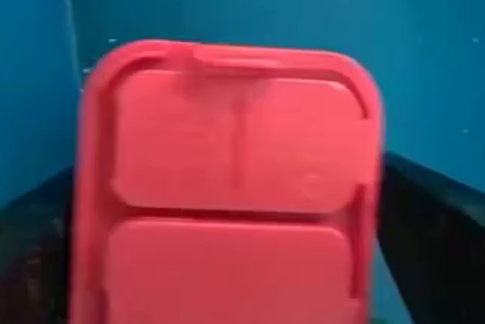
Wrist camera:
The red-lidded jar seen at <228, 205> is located 1.4 inches from the end effector's fingertips.
